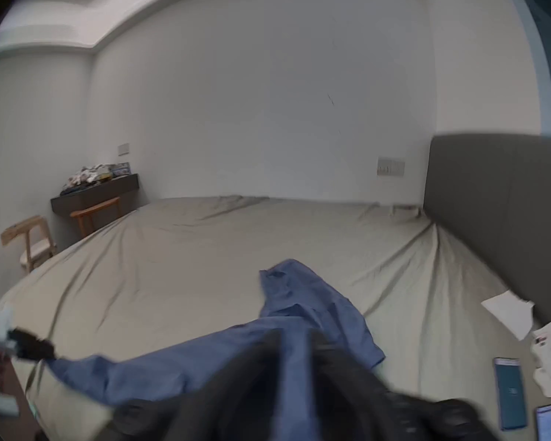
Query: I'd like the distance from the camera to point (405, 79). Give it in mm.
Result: 938
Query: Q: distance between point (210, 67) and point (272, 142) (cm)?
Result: 74.6
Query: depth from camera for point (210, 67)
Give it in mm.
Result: 1204
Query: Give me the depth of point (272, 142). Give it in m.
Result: 1.281
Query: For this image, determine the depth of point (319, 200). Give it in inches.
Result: 52.1
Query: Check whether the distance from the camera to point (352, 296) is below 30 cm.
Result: no
